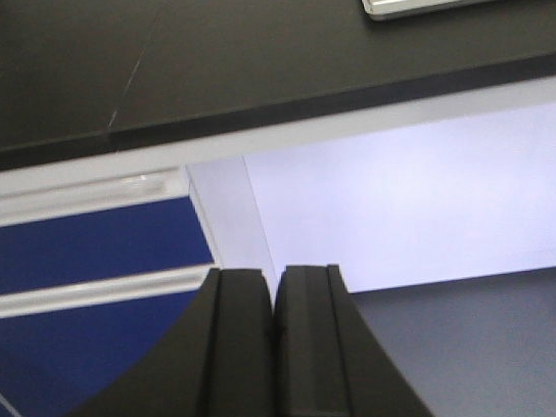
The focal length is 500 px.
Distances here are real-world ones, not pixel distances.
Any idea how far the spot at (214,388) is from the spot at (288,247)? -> 100 cm
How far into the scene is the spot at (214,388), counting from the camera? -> 9 cm
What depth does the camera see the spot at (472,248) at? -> 110 cm
